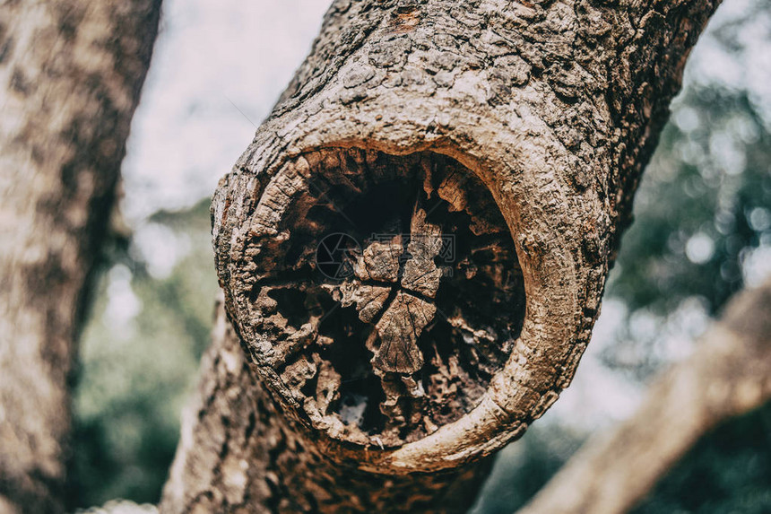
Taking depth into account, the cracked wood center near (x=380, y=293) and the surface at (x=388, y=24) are 12 centimeters apart.
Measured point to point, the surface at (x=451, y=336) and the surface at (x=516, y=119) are 11 centimeters apart.
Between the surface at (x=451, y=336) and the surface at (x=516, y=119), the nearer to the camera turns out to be the surface at (x=516, y=119).
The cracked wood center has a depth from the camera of 27 centimeters.
